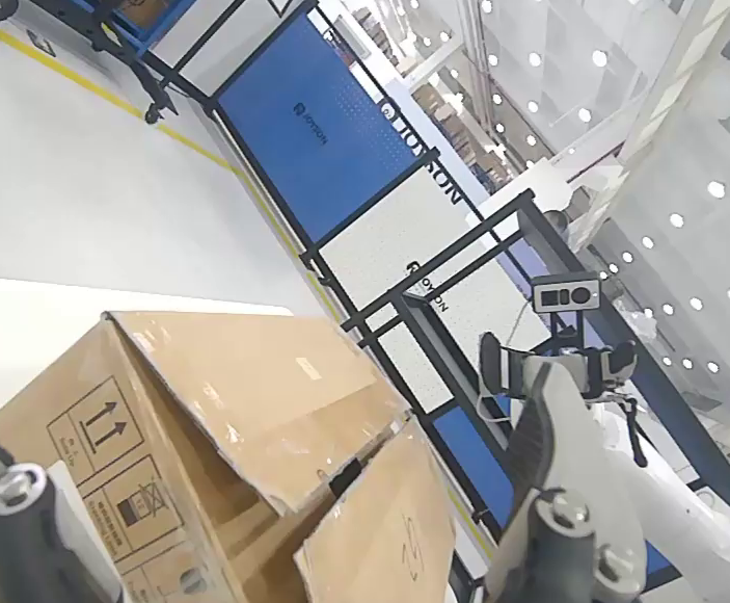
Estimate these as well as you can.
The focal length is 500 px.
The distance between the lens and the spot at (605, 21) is 513.1 cm.
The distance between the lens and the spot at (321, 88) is 353.4 cm.
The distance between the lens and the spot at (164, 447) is 18.8 cm.
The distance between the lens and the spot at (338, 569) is 19.8 cm.
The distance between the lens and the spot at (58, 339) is 38.4 cm.
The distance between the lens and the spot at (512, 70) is 596.9 cm.
